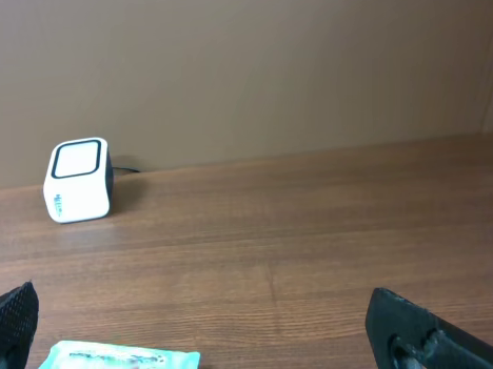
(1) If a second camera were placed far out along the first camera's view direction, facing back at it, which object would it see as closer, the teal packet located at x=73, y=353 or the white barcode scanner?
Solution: the white barcode scanner
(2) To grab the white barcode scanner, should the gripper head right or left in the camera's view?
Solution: left
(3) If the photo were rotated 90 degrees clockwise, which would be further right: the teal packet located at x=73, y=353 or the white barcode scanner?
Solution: the white barcode scanner
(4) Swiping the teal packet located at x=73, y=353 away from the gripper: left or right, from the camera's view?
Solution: left
